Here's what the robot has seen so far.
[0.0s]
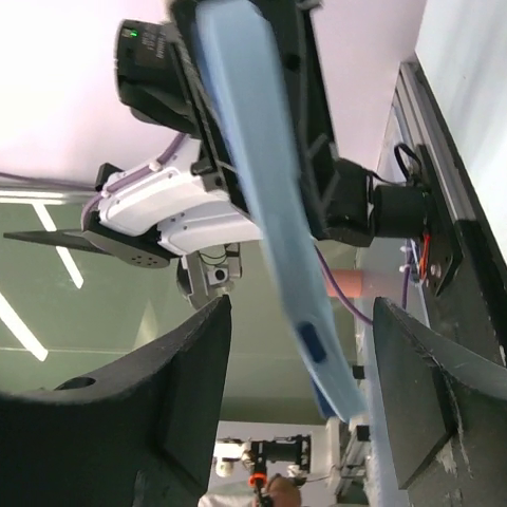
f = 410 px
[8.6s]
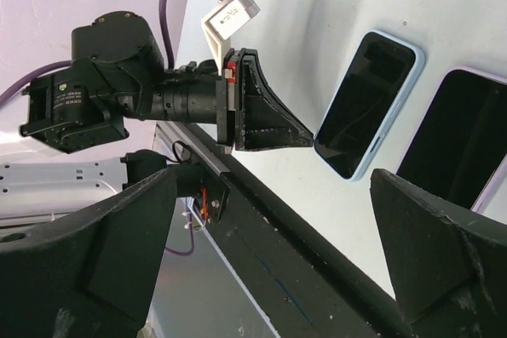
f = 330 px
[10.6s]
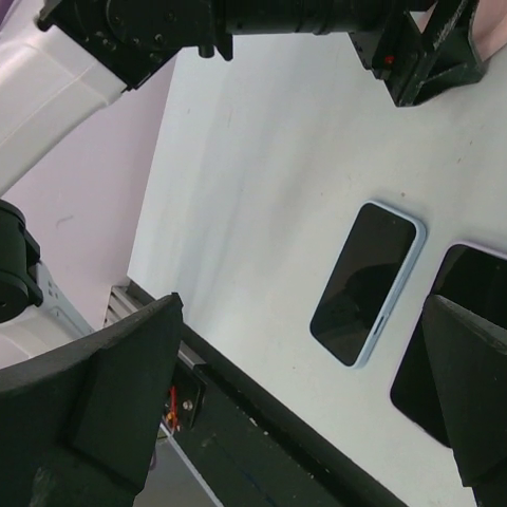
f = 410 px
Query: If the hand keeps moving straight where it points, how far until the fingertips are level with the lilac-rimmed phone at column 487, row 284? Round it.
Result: about 9 centimetres
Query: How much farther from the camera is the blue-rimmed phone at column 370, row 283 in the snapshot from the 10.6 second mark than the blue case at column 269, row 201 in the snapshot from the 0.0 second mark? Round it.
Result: 27 centimetres
